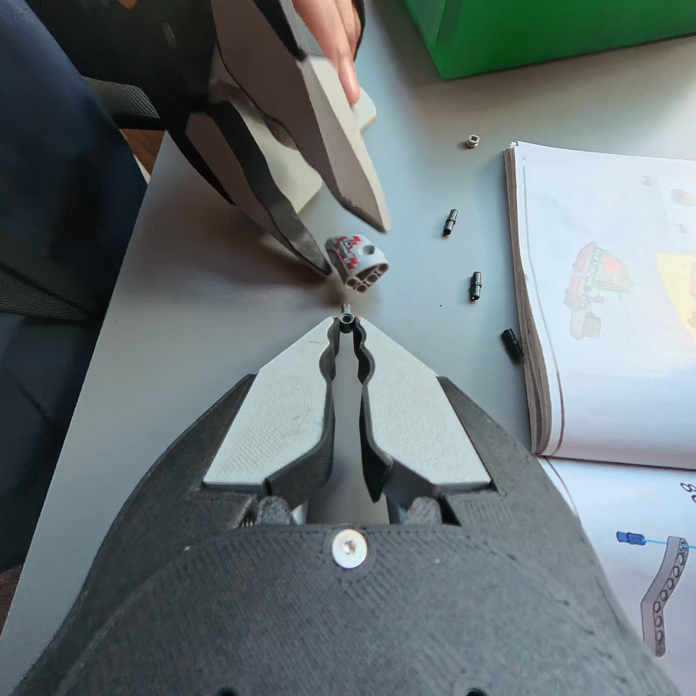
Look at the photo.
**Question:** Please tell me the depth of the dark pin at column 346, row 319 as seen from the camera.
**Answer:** Maybe 14 cm.

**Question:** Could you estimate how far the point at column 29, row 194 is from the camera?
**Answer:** The depth is 16 cm.

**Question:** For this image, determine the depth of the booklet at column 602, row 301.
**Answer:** 16 cm from the camera.

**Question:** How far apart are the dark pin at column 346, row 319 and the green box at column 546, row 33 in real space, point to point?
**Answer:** They're about 25 cm apart.

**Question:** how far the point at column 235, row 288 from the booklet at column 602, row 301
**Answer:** approx 20 cm

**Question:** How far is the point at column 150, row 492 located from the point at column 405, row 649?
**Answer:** Just about 6 cm.

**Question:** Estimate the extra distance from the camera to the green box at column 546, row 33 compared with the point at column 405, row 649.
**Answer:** Depth difference is 16 cm.

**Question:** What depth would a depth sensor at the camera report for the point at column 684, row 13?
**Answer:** Roughly 21 cm.

